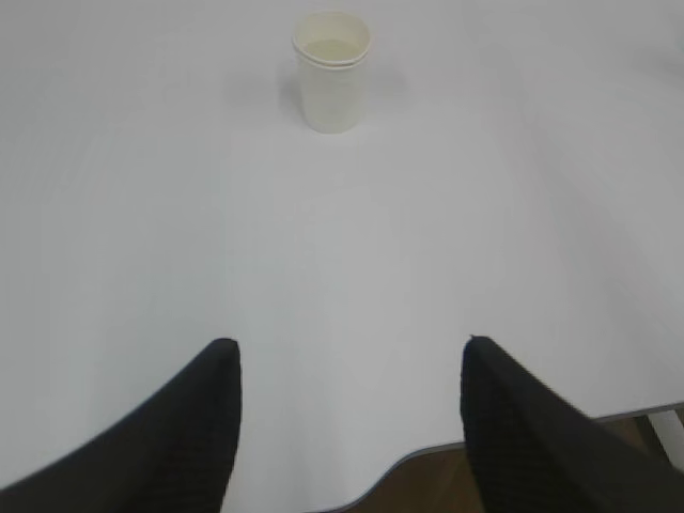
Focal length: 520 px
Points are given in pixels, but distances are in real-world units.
The spot at (x=477, y=426) and the spot at (x=429, y=218) sit about 0.349 meters from each other.
The spot at (x=376, y=236) and the spot at (x=62, y=359) sit about 0.248 meters from each other.
The spot at (x=52, y=235) and the spot at (x=403, y=244) sit about 0.282 meters from each other.
The spot at (x=376, y=236) sits 0.436 meters from the camera.
